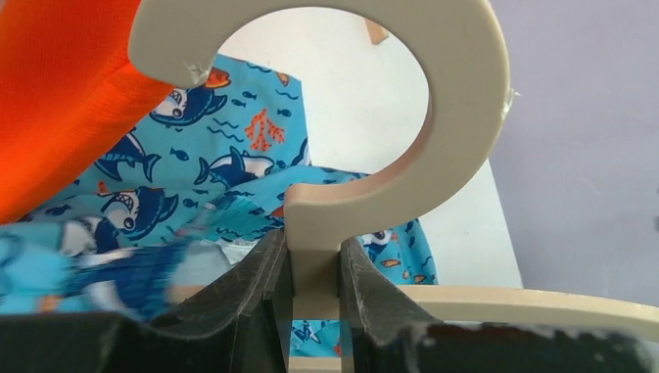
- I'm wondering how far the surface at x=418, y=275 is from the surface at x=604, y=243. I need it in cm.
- 36.4 cm.
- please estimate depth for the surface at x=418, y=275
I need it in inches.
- 18.6 in.
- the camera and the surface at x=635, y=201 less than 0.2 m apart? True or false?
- False.
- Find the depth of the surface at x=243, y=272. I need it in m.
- 0.101 m.
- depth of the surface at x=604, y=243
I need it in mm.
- 643 mm.
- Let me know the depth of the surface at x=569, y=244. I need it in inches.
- 26.7 in.
